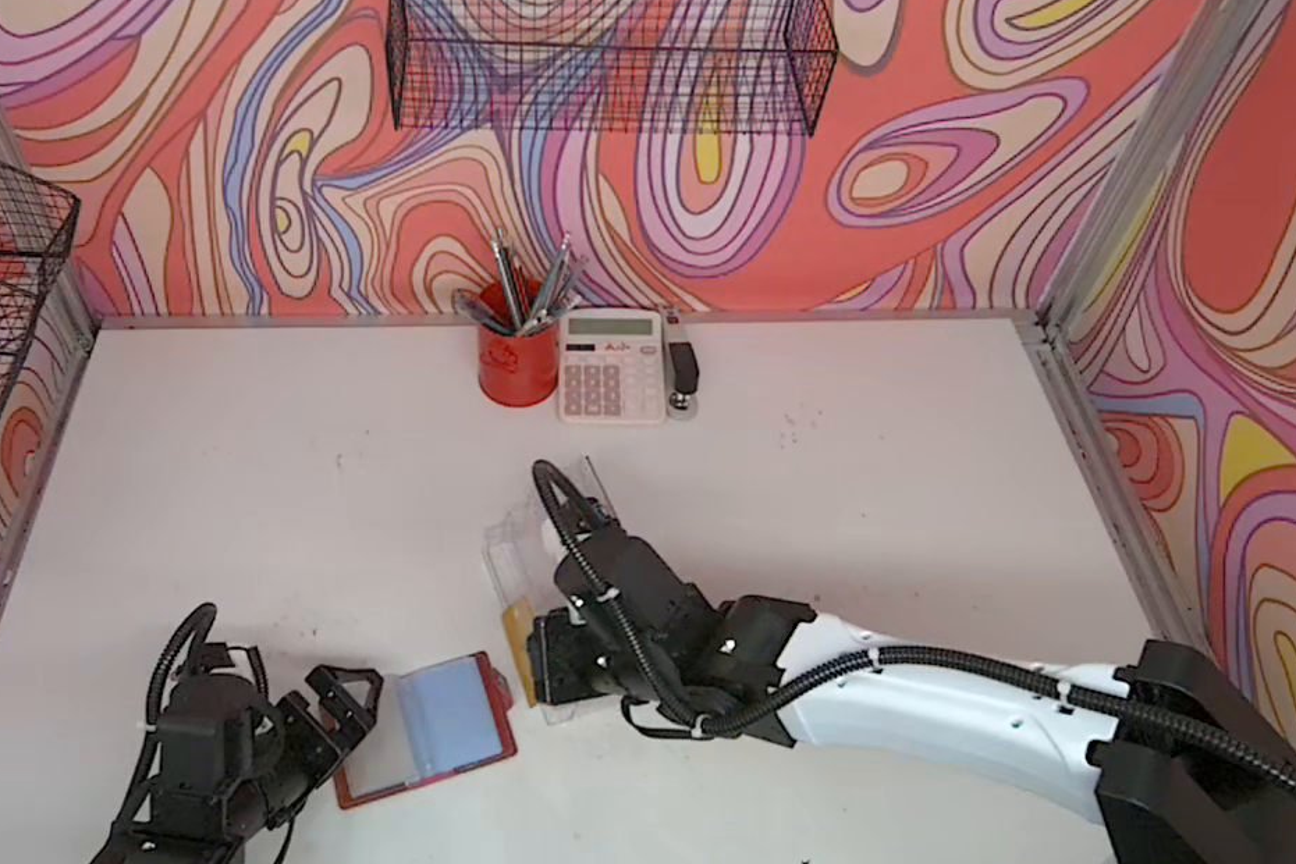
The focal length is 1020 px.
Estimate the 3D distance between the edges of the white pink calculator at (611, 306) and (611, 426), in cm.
16.6
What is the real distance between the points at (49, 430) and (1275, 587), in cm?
126.3
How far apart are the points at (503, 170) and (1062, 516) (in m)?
0.707
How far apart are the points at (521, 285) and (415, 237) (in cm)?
16.6
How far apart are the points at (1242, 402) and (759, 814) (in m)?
0.602
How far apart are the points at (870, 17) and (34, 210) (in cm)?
80.4
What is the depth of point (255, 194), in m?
1.148
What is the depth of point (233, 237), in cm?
118.7
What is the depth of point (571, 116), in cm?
109.9
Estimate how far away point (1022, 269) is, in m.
1.253
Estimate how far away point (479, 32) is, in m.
1.024
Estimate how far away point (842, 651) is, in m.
0.578
